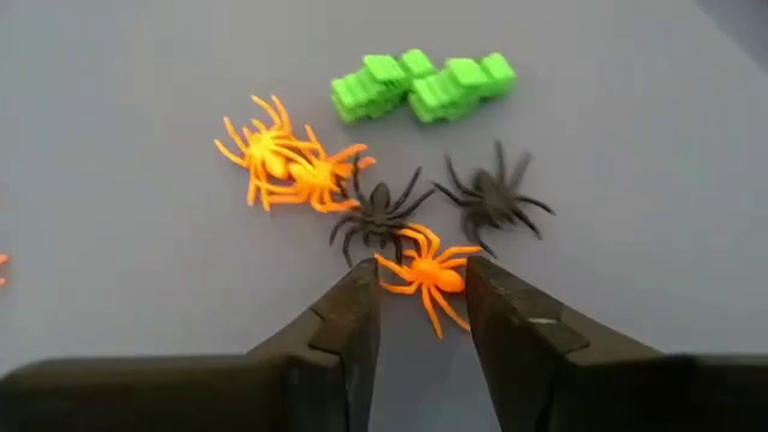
- camera to the orange spider at [423, 270] distance pls
- It's 11.2 centimeters away.
- Give the lateral move that would center the gripper on the orange spider at [423, 270].
- Looks like 0.1 centimeters right.
